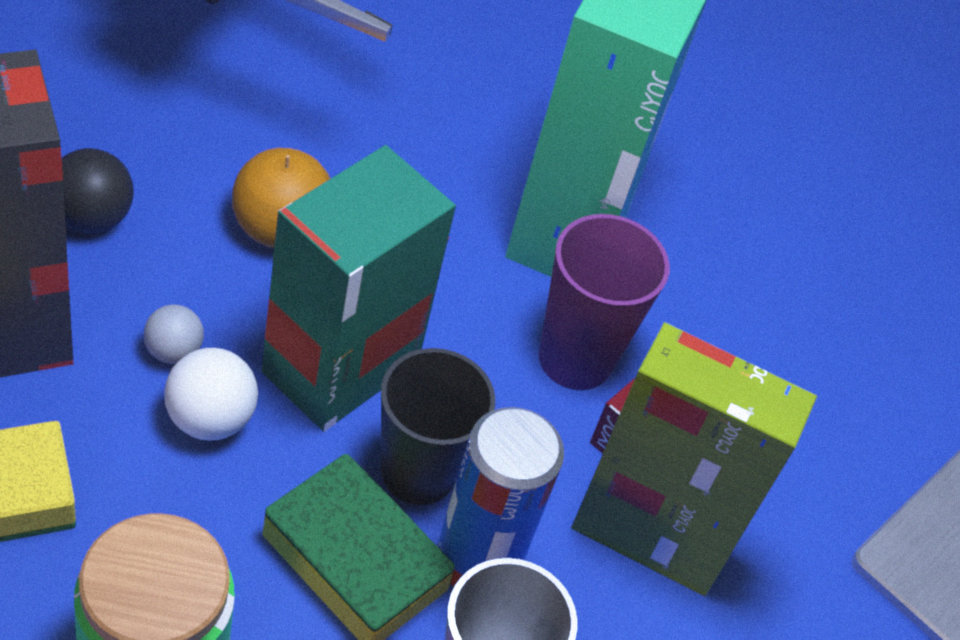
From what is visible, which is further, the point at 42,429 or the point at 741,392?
the point at 42,429

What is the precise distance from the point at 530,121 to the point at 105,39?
0.323m

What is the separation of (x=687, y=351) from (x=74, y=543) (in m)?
0.376

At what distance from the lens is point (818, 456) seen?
1.066m

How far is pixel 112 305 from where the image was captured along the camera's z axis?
3.421 ft

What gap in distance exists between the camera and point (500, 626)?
0.897 m

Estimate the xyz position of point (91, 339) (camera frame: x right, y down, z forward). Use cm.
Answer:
(-25.0, 1.3, 102.4)

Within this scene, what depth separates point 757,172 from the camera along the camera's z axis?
1216 mm

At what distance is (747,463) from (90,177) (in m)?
0.463

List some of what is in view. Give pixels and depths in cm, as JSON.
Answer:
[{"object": "cup", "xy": [589, 320], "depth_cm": 99.2}, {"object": "box", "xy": [353, 283], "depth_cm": 89.4}]

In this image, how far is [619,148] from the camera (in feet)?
3.298

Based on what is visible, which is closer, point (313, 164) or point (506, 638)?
point (506, 638)

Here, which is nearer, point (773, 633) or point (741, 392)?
point (741, 392)

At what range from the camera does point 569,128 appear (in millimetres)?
1009

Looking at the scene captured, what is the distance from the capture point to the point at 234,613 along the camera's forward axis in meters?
0.928

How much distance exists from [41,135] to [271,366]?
23.6cm

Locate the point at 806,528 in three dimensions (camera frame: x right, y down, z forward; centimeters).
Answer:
(21.1, 13.5, 103.0)

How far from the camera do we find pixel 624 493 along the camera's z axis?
0.947 metres
